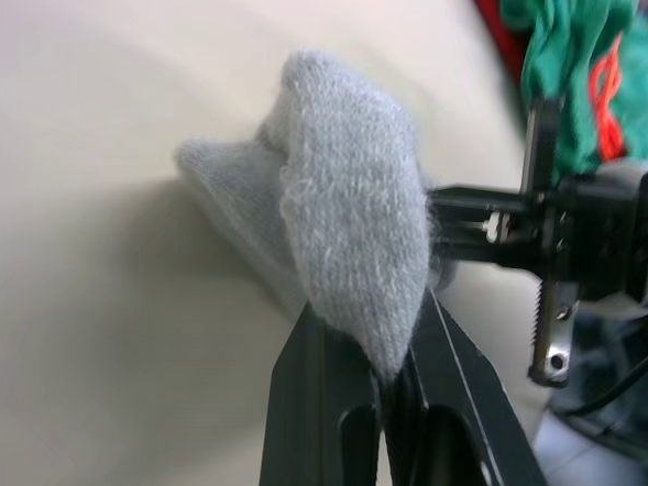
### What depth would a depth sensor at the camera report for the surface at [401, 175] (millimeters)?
67 mm.

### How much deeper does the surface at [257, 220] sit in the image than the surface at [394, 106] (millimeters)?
22 mm.

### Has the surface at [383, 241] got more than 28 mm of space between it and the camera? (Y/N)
Y.

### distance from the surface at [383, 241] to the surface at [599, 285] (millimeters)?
132 mm.

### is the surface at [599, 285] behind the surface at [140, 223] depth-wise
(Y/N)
Y.

